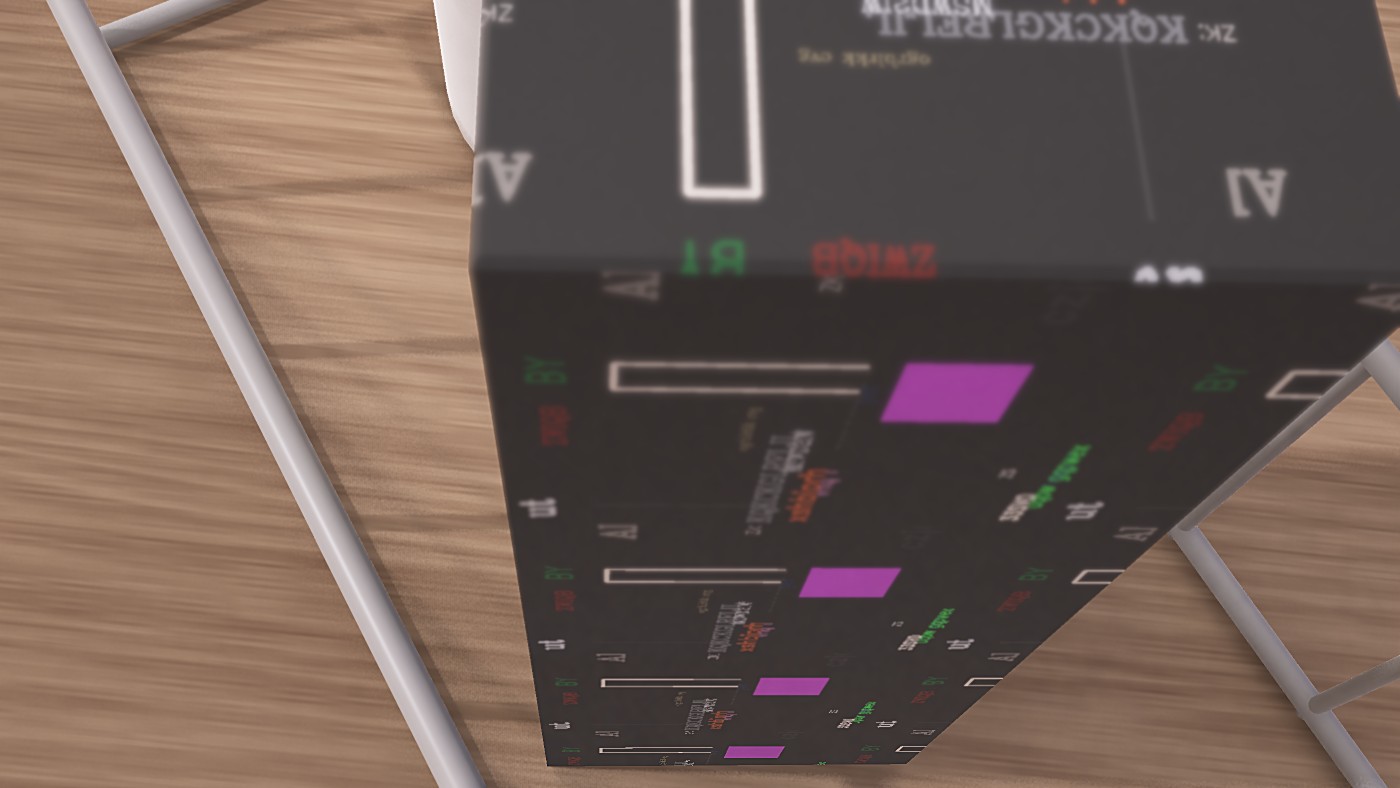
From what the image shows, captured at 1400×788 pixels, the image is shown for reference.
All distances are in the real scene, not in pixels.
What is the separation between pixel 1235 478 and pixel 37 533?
0.249 meters

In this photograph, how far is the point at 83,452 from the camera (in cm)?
32.1

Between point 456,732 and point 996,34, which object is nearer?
point 996,34

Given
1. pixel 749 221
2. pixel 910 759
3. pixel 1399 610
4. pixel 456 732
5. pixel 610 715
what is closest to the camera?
pixel 749 221

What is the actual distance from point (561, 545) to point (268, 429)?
0.253 feet

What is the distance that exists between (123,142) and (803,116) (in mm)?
167

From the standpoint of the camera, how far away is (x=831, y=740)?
0.280 metres

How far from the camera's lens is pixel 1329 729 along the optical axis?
30.8cm

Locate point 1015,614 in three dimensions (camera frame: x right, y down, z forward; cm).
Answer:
(4.2, 3.0, 19.8)

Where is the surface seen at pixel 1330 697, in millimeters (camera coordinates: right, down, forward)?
(129, 62, 301)

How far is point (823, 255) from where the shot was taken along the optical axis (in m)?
0.109

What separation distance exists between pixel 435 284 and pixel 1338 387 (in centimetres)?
19.5

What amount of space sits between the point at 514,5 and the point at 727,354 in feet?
0.107

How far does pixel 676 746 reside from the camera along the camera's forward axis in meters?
0.282

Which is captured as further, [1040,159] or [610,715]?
[610,715]

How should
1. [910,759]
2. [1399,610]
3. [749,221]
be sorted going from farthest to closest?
[1399,610]
[910,759]
[749,221]

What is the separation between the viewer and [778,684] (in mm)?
235

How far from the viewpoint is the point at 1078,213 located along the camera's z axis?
0.112 m

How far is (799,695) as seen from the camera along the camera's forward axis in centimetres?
24.3

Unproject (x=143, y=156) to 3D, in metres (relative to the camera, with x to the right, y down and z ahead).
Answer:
(-0.091, -0.039, 0.242)

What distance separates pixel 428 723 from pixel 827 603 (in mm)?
60

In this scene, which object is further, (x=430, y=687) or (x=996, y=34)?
(x=430, y=687)

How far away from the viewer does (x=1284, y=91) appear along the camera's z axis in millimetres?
118
